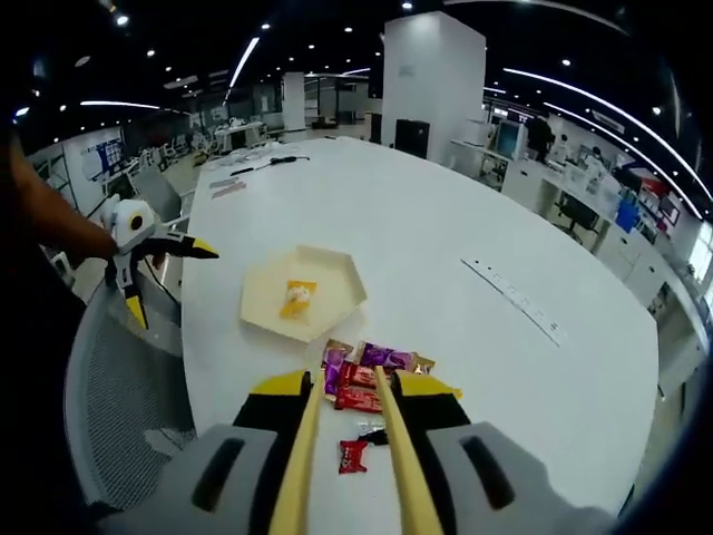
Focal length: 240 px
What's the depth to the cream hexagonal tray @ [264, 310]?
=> 37 centimeters.
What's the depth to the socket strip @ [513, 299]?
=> 39 centimeters.
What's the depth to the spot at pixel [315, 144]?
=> 149 centimeters.
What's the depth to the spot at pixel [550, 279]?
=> 44 centimeters.
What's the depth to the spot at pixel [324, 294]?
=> 40 centimeters.
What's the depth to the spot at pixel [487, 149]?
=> 197 centimeters.
